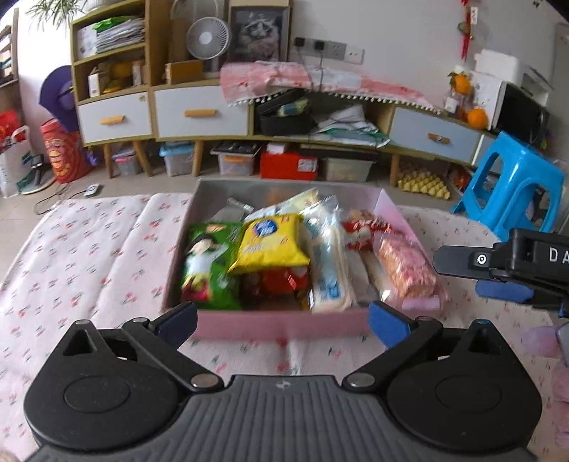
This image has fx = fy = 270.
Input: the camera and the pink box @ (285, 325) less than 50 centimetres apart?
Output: Yes.
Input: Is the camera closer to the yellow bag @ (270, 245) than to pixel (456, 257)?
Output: No.
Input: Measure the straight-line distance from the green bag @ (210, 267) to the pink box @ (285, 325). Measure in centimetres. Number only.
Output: 7.7
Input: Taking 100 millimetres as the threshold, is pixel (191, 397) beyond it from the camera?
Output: No.
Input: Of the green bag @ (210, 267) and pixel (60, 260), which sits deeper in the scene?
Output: pixel (60, 260)
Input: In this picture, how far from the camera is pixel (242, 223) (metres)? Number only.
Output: 0.283
